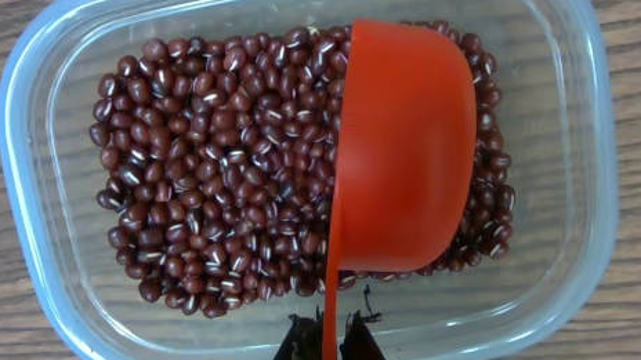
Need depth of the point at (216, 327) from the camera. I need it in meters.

0.202 meters

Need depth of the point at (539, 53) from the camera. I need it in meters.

0.175 meters

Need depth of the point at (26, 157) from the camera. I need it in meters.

0.122 meters

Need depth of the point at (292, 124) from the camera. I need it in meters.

0.143 meters

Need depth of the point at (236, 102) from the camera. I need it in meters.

0.143 meters

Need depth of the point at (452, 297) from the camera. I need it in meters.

0.191 meters

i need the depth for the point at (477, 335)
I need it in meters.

0.191 meters

